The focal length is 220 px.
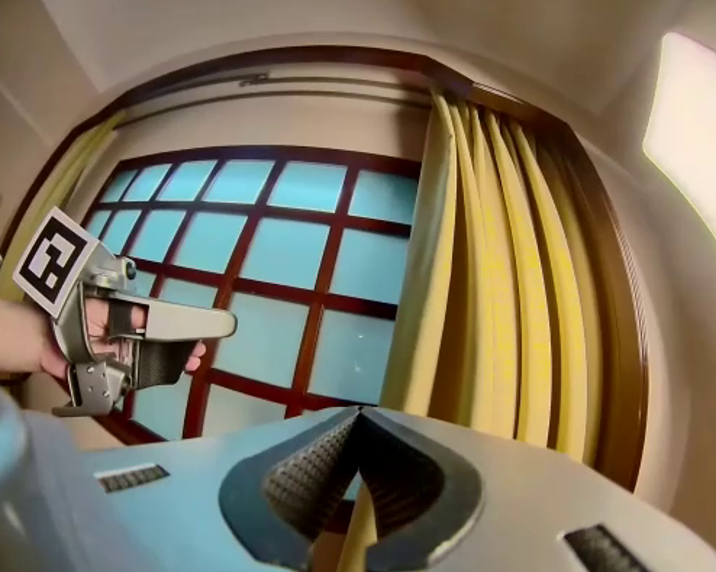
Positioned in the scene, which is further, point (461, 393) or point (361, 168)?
point (361, 168)

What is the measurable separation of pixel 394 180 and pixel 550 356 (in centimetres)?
67.7

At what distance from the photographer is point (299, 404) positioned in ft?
1.55

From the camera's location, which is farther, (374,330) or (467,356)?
(374,330)

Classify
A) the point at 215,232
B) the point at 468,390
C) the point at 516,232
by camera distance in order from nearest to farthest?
the point at 468,390 → the point at 516,232 → the point at 215,232

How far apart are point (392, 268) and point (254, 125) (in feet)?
2.95

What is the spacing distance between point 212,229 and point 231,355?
41.6cm

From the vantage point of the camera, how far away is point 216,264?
0.59 m

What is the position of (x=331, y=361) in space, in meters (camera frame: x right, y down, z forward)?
(-0.066, 0.183, 0.512)

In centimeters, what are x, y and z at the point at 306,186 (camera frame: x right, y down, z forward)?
(-17.4, -33.8, 69.5)

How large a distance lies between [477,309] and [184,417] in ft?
2.44

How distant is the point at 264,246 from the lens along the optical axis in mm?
614

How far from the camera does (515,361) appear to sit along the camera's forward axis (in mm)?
323

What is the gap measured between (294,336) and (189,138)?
1113 mm

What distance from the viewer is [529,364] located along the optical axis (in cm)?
31.5

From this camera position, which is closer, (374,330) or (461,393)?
(461,393)

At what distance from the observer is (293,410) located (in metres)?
0.47

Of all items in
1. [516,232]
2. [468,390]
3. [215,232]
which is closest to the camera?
[468,390]

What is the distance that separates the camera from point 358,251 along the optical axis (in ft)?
2.02

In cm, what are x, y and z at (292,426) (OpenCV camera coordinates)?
(-2.9, 6.2, 8.4)

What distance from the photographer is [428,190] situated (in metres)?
0.53

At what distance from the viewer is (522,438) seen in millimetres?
268

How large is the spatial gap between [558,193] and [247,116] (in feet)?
4.22
